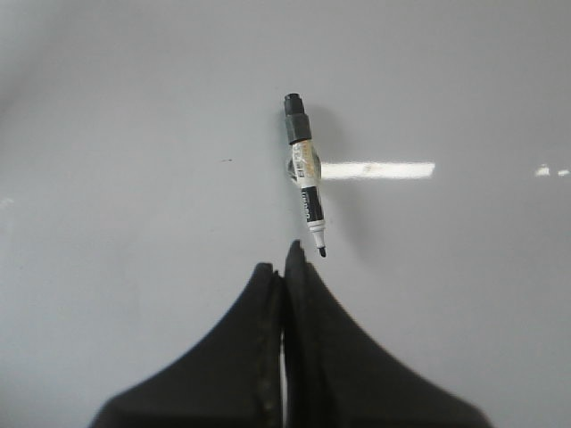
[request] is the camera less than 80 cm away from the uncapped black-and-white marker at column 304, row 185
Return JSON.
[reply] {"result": true}
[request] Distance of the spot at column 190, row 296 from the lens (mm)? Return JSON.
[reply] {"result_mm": 379}
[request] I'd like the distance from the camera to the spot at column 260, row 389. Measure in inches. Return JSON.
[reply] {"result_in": 2.5}
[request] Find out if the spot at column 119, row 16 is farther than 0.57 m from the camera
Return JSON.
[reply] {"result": false}
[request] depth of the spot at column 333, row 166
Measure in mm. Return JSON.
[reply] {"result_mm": 387}
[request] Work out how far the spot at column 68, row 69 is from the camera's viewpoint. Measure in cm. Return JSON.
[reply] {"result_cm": 37.5}
